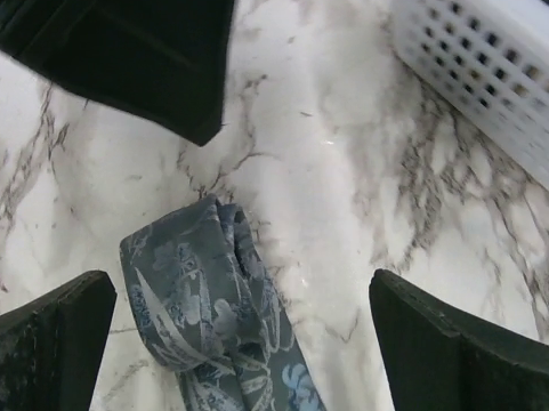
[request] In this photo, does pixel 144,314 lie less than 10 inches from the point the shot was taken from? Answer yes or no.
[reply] Yes
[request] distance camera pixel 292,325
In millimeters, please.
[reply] 215 millimeters
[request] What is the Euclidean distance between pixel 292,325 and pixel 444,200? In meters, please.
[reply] 0.105 meters
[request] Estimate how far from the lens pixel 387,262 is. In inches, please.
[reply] 9.0 inches
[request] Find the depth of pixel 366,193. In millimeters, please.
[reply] 243 millimeters
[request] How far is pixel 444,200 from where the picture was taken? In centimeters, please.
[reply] 24.2 centimeters
